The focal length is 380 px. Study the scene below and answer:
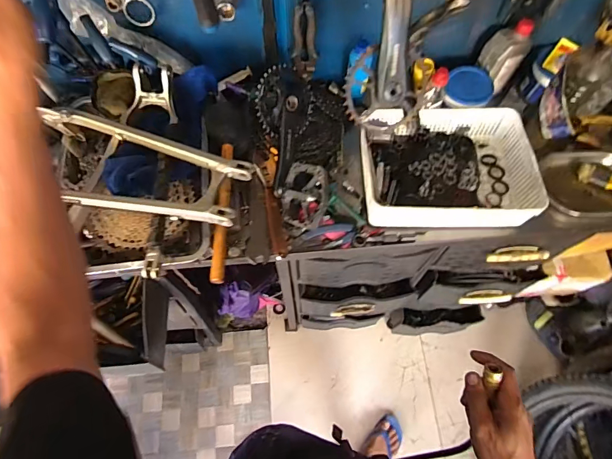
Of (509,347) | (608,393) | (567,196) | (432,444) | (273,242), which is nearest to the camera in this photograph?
(273,242)

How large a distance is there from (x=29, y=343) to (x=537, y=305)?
161.7cm

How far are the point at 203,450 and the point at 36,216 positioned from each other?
1273 millimetres

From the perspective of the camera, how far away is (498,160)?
0.855 meters

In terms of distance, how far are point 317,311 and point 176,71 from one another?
2.127ft

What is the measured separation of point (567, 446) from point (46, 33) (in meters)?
1.733

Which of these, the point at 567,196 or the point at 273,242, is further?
the point at 567,196

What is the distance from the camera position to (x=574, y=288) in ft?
4.045

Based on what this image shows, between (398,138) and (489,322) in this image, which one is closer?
(398,138)

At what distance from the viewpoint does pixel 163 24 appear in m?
0.750

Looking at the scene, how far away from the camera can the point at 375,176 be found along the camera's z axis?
81.0 centimetres

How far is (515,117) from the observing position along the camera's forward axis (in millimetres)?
787

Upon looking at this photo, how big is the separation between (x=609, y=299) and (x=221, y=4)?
149.3cm

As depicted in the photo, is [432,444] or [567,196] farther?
[432,444]

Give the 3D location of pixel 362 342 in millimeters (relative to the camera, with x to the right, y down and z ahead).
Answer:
(218, 436, 1486)

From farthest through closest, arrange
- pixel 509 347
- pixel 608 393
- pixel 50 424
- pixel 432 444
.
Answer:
pixel 509 347 > pixel 432 444 > pixel 608 393 > pixel 50 424

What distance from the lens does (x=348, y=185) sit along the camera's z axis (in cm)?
80.3

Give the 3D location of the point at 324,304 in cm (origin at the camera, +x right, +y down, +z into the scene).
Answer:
(4.7, 19.5, 99.6)

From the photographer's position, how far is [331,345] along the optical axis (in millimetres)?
1486

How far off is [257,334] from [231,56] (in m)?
1.052

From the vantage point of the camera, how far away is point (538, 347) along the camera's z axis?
1.445m

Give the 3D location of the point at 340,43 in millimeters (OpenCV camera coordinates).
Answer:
(72, -392, 809)

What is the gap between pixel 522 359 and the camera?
1479mm
